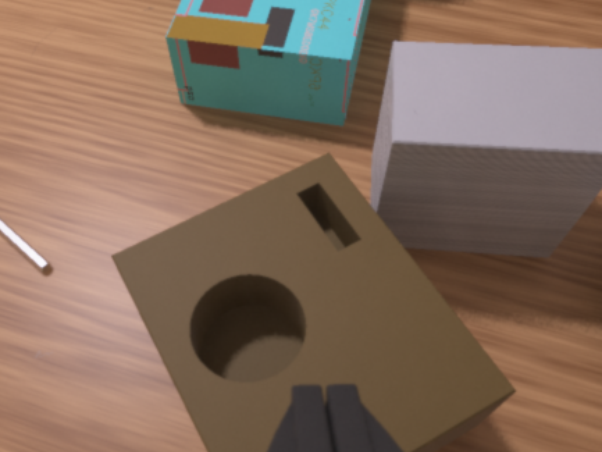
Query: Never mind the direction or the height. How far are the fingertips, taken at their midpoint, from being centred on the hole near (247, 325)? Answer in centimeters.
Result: 3.2 cm.
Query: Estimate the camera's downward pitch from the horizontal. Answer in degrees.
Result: 57°.
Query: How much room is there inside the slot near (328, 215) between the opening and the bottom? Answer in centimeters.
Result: 1.3 cm.
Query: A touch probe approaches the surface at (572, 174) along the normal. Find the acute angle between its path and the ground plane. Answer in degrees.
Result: 0°.
